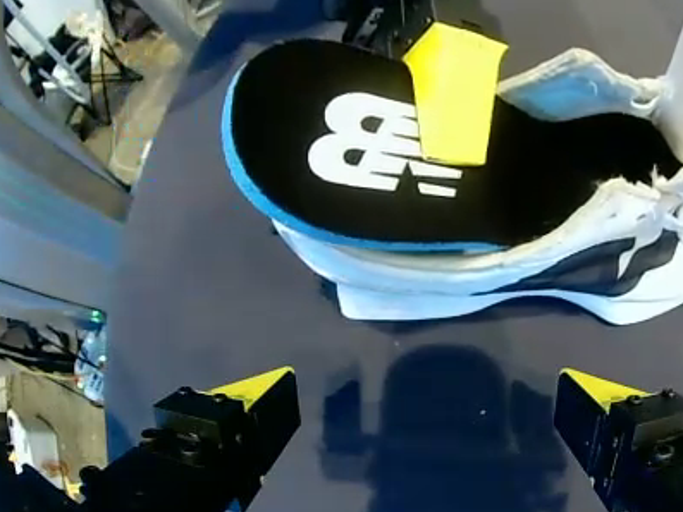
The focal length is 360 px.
The surface at (331,88) sits 3.6 in from the camera.
Of the surface at (492,469) and the surface at (534,270), nearest the camera position is the surface at (534,270).
Of the surface at (157,48) and the insole at (353,157), the one farther from the camera is the surface at (157,48).
The surface at (467,160) appears at a camera distance of 3.9 in.
